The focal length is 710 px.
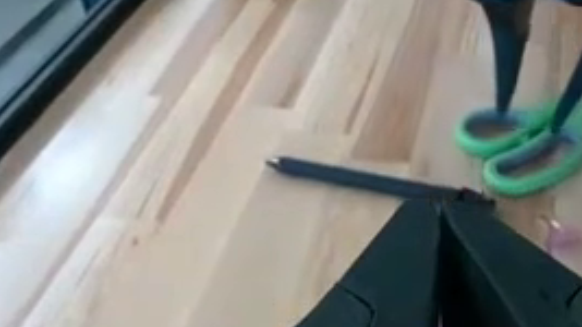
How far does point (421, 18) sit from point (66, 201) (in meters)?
0.295

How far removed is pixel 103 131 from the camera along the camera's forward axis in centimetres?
51.1

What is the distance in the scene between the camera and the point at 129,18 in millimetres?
630

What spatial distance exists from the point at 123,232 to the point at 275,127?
119 millimetres

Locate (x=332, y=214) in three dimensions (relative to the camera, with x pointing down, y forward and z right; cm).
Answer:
(2.9, 41.4, 2.5)

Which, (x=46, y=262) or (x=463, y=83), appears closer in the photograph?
(x=46, y=262)

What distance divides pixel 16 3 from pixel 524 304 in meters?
2.820

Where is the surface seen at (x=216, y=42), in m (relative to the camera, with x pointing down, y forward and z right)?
(-0.098, 0.575, -0.058)

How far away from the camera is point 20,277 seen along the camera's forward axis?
42.0cm

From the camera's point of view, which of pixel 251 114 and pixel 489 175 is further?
pixel 251 114

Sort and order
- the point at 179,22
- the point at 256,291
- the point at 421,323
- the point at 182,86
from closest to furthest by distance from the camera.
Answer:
the point at 421,323 → the point at 256,291 → the point at 182,86 → the point at 179,22

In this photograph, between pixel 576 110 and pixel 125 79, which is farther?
pixel 125 79

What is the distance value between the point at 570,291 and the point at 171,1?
0.609 meters

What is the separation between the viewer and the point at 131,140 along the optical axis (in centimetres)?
49.9

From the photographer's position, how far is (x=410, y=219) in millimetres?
96

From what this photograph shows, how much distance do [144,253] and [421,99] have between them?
20.5 cm

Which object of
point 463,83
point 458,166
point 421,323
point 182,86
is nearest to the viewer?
point 421,323

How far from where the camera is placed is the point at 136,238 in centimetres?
42.7

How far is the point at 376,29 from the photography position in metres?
0.555

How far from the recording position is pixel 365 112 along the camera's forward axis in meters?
0.478

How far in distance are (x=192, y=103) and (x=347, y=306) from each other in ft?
1.500

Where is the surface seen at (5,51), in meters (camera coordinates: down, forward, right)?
(-0.369, 2.394, -0.915)

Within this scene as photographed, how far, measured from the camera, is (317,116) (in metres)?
0.483
